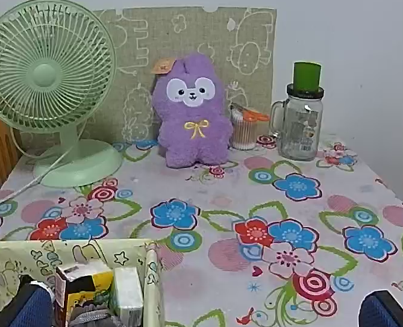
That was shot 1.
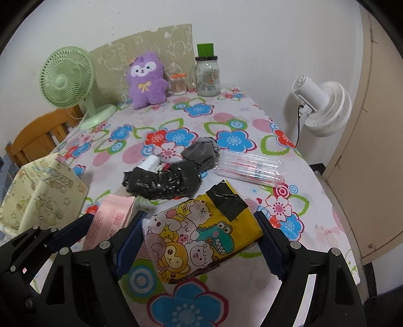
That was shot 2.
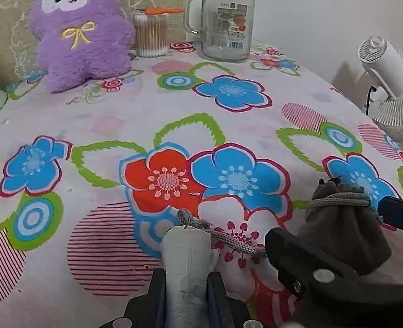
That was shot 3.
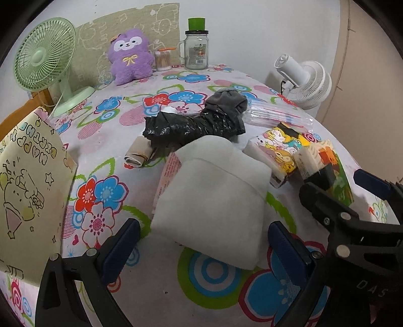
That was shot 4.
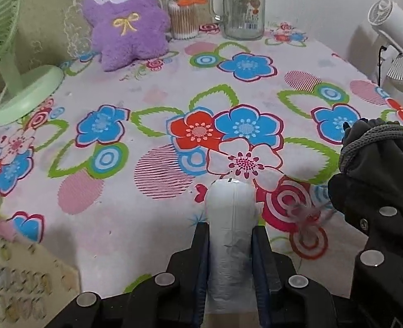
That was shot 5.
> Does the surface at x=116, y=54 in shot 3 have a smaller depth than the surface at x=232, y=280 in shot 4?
No
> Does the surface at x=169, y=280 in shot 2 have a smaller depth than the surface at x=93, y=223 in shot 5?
Yes
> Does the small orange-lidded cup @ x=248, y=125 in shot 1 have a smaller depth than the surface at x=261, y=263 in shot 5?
No
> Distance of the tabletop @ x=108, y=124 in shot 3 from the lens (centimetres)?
22.8
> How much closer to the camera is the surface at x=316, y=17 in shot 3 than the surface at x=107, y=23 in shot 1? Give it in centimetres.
20.6
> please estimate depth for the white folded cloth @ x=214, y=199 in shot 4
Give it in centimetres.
9.5
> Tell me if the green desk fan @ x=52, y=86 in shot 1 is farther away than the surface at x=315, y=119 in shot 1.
No
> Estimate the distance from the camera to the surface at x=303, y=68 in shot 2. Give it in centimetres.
50.3
